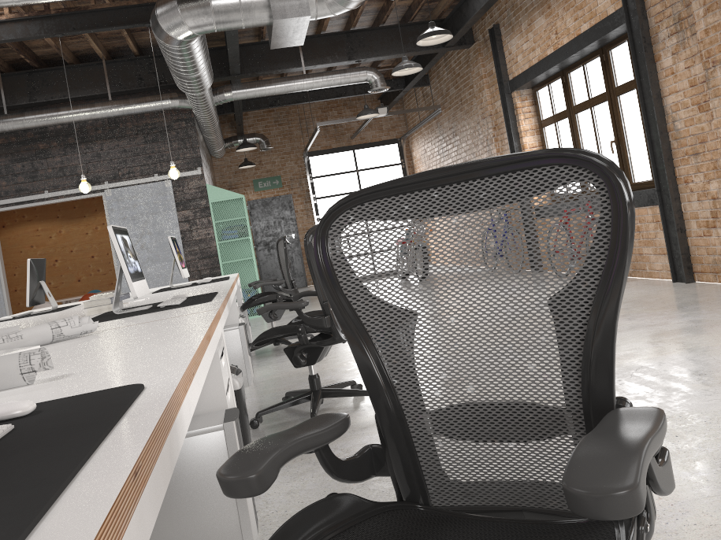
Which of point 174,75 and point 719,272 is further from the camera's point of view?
point 174,75

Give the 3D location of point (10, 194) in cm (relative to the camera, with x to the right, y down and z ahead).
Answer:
(-498, -108, 992)

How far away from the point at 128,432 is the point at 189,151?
31.9ft

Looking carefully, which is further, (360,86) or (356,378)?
(360,86)

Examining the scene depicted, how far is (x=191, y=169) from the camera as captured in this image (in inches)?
405

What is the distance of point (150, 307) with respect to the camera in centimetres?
398

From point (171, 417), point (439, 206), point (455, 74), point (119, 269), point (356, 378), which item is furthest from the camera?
point (455, 74)

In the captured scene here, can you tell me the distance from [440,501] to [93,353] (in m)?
1.25

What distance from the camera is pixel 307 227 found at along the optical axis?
15.6 metres

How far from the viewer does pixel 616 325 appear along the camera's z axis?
3.53 ft

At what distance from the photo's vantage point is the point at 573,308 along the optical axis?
112cm

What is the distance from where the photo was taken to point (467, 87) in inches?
448

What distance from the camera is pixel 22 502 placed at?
75 centimetres

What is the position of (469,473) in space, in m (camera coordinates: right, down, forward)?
(0.20, 0.37, 1.31)

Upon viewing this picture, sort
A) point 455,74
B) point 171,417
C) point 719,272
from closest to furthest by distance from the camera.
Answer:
1. point 171,417
2. point 719,272
3. point 455,74

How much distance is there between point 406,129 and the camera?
15.9 meters

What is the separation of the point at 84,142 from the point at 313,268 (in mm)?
7520

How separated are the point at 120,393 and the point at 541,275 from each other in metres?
0.79

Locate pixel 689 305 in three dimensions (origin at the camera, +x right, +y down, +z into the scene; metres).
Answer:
(2.54, 0.27, 5.39)

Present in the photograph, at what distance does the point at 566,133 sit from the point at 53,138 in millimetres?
7168

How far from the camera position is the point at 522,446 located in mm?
1235

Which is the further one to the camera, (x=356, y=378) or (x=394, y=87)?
(x=394, y=87)

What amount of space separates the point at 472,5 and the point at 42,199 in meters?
6.63
